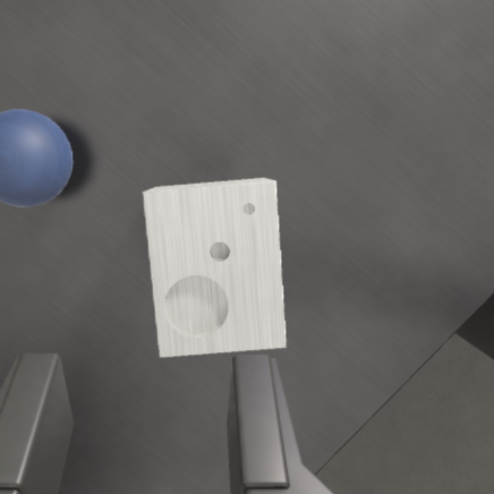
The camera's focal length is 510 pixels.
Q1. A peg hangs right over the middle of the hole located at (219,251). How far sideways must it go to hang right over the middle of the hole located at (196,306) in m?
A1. approx. 0.033 m

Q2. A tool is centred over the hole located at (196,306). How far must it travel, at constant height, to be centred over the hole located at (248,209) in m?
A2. approx. 0.060 m

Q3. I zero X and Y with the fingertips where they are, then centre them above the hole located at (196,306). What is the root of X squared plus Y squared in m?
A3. approx. 0.023 m

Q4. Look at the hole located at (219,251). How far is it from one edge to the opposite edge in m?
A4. approx. 0.011 m

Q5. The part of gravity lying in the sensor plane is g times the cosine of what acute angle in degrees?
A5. approx. 80 deg

